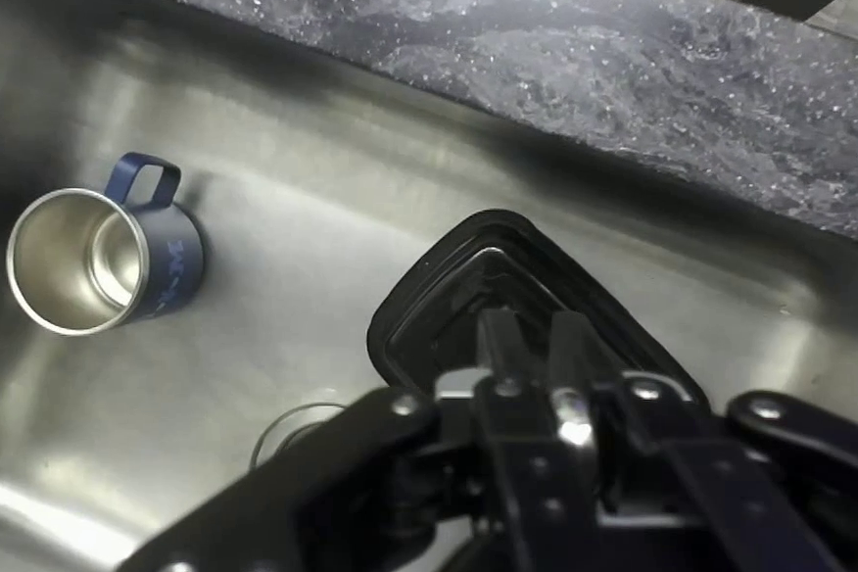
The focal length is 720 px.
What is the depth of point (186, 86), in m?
0.540
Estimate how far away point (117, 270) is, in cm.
54.2
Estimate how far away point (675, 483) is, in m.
0.099
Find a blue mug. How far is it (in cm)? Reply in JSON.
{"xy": [104, 256], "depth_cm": 54.0}
